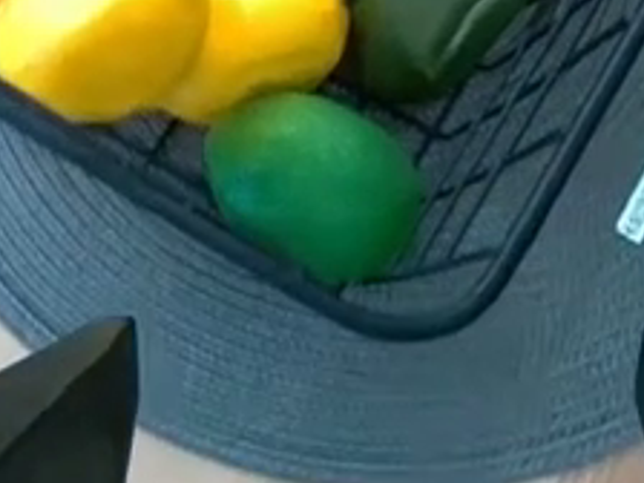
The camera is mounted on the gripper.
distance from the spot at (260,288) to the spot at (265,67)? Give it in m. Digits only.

0.073

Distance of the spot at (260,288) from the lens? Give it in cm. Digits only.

30.4

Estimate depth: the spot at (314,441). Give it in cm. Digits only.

29.4

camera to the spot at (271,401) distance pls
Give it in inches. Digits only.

11.7

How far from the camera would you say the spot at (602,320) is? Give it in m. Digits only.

0.301

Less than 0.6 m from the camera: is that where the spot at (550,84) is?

Yes.

